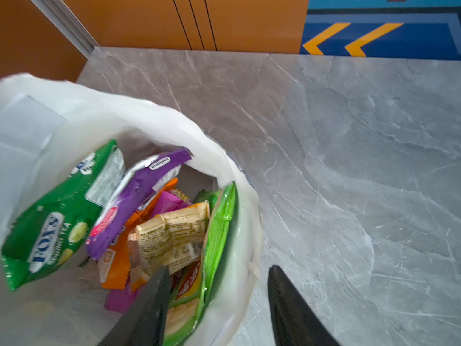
How wide does the purple packet located at (156, 170) measure?
roughly 36 millimeters
Compute the norm of the vector from the orange packet located at (114, 265) to the purple packet located at (156, 170).
About 101 millimeters, straight-line.
